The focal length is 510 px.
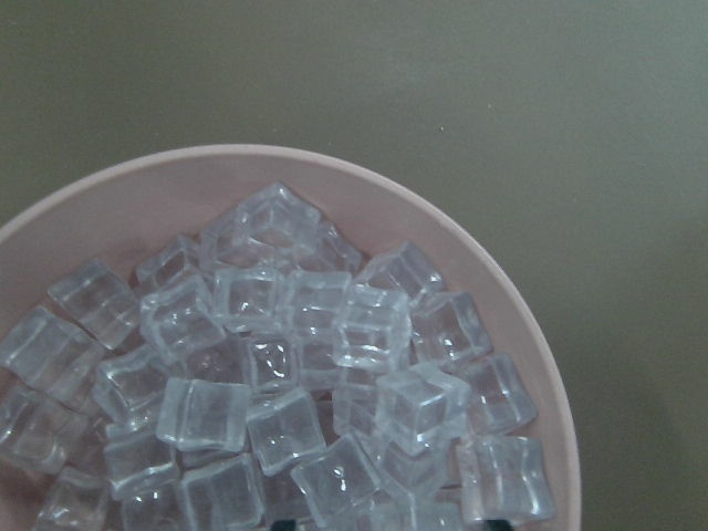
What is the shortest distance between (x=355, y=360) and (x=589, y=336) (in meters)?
0.150

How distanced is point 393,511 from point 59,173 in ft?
0.721

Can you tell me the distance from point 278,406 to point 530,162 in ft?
0.640

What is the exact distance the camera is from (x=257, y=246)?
0.604 ft

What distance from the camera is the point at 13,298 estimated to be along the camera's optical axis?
0.167m

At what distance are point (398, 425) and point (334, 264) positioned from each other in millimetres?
62

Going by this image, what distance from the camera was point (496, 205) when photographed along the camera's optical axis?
0.912 feet

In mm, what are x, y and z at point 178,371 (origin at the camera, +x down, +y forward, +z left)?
(36, 183, 62)

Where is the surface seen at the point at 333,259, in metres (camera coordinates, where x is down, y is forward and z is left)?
(-0.003, 0.191, 0.008)

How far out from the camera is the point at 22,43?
0.874 feet

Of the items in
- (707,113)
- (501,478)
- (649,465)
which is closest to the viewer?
(501,478)

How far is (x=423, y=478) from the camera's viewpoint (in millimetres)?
171

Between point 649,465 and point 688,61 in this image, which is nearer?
point 649,465

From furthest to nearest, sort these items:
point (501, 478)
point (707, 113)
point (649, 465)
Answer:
point (707, 113) → point (649, 465) → point (501, 478)

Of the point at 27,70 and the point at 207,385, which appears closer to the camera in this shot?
the point at 207,385

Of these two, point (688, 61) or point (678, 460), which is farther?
point (688, 61)

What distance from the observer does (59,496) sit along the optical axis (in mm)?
182

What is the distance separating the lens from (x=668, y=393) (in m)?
0.266

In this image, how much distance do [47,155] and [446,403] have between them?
226 millimetres

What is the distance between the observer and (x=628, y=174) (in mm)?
293

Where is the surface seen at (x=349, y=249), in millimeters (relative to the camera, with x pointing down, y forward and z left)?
(-7, 196, 2)

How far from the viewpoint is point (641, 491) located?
253 millimetres

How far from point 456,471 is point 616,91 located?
249mm
